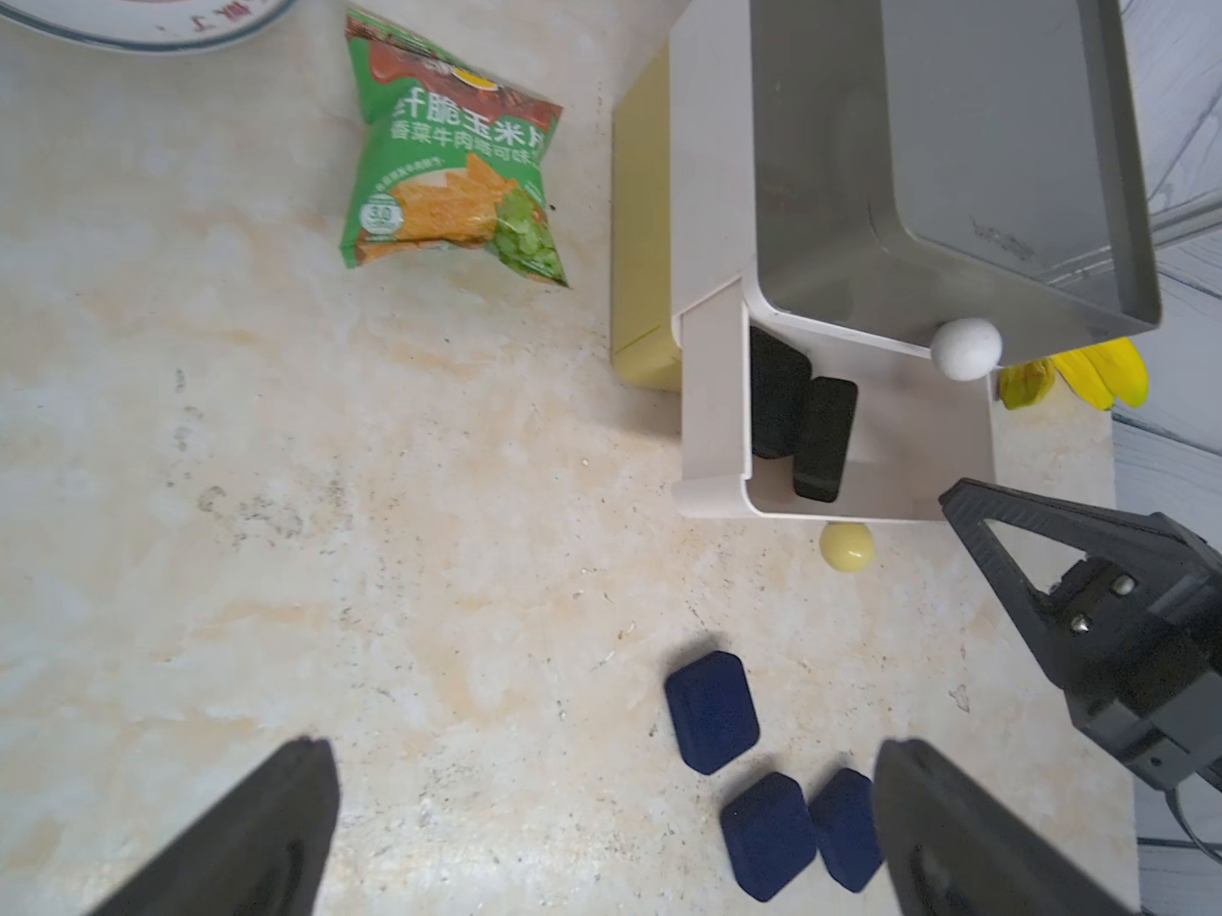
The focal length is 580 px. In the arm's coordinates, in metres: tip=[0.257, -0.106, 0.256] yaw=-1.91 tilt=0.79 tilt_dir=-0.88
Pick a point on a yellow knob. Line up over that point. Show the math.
Yellow knob: pixel (849, 543)
Spot straight below the gripper: (371, 609)
Gap right in the image ~ 0.227 m
Gap up in the image ~ 0.031 m
Image right, in the arm's axes = (cos(yaw), sin(yaw)) = (cos(-1.91), sin(-1.91)) = (-0.333, -0.943)
Image up, in the arm's axes = (-sin(yaw), cos(yaw)) = (0.943, -0.333)
Move = gap right * image right + gap up * image up = 0.227 * (-0.333, -0.943) + 0.031 * (0.943, -0.333) = (-0.046, -0.224) m
Goal = tip + move = (0.257, -0.106) + (-0.046, -0.224) = (0.211, -0.330) m
Length of the move = sqrt((-0.046)**2 + (-0.224)**2) = 0.229 m
Lined up to begin with (within 0.02 m)? 0.229 >= 0.02, so no
